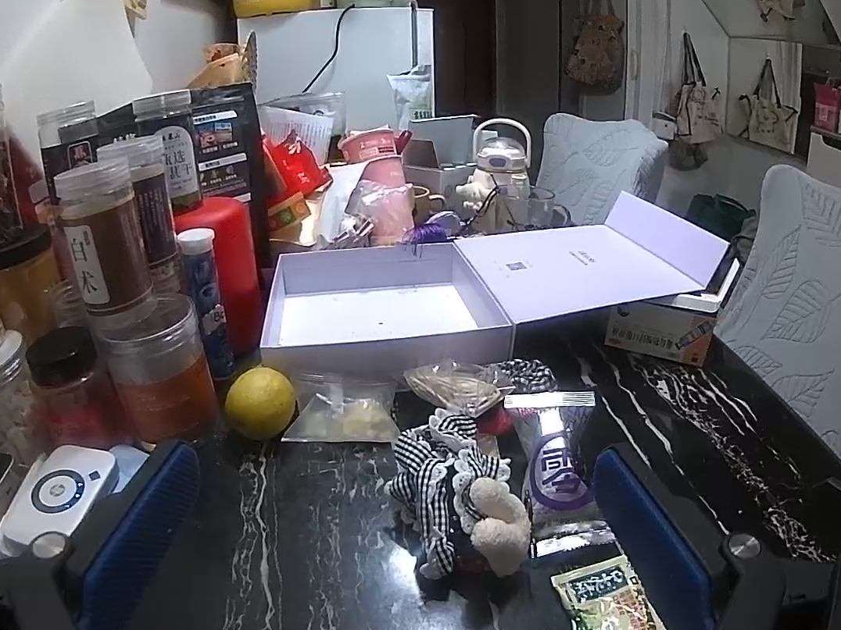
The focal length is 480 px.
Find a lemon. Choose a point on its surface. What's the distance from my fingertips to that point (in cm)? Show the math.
Where the fingertips would meet: at (390, 428), depth ≈ 13.1 cm
Lemon: at (259, 403), depth ≈ 34.8 cm
Ahead = object depth - fingertip depth = 34.8 - 13.1 = 21.7 cm
Right of the fingertips ≈ -9.9 cm
Down from the fingertips ≈ 4.0 cm
Distance = √(ahead² + right² + down²) = √(21.7² + (-9.9)² + 4.0²) = 24.2 cm
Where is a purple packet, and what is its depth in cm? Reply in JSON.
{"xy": [559, 471], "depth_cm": 27.7}
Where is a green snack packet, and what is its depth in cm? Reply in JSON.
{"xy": [613, 620], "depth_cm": 20.4}
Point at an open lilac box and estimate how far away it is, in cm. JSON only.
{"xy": [387, 315], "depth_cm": 54.9}
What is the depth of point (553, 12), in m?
2.850
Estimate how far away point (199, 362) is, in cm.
35.1
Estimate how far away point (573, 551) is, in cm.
26.3
